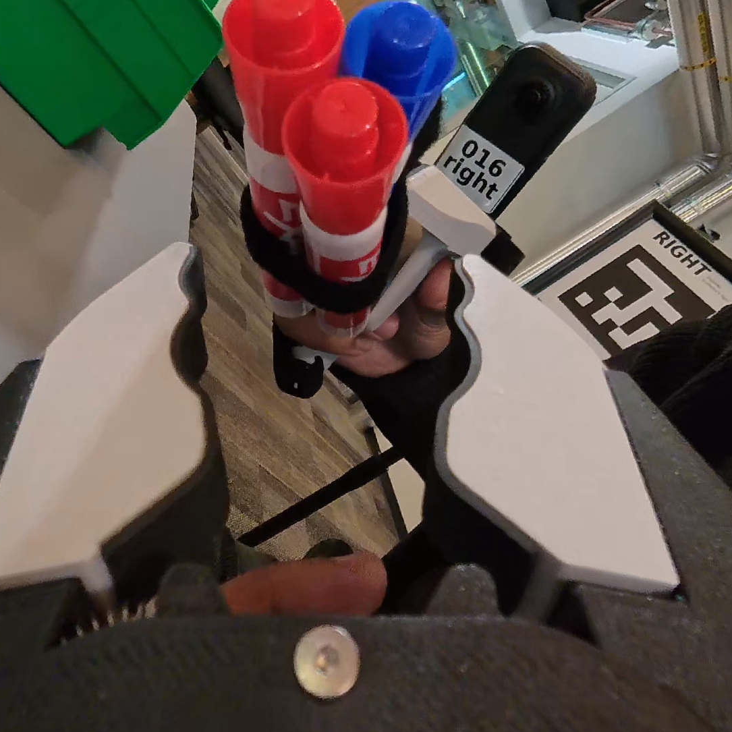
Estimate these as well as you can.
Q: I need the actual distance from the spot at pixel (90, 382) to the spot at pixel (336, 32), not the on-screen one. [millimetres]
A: 67mm
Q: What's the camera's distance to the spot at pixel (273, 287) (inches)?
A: It's about 5.9in away.
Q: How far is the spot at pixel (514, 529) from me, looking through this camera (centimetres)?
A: The camera is 7.0cm from the spot at pixel (514, 529).
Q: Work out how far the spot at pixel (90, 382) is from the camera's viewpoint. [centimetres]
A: It's about 8.5cm away.
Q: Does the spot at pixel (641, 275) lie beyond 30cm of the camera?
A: yes
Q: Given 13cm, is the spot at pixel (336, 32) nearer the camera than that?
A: yes
